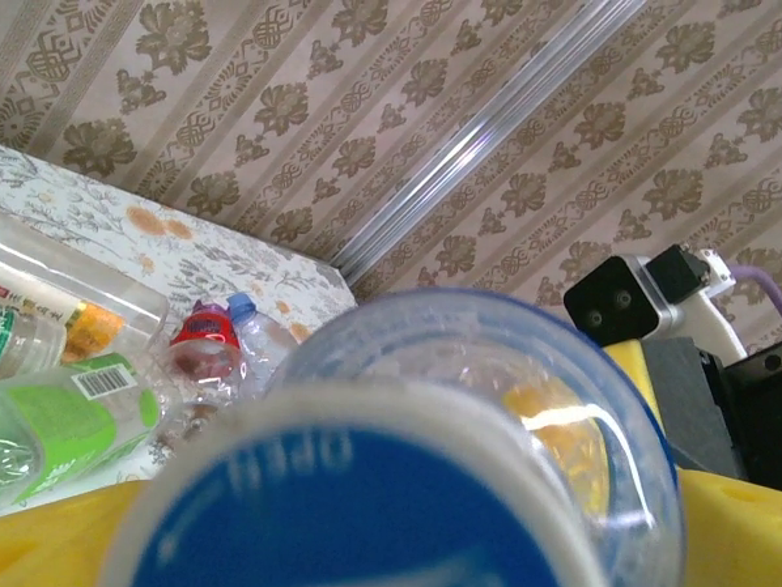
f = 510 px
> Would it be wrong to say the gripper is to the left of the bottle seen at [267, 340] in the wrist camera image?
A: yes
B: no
A
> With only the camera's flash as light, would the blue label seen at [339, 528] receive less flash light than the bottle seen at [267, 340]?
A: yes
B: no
B
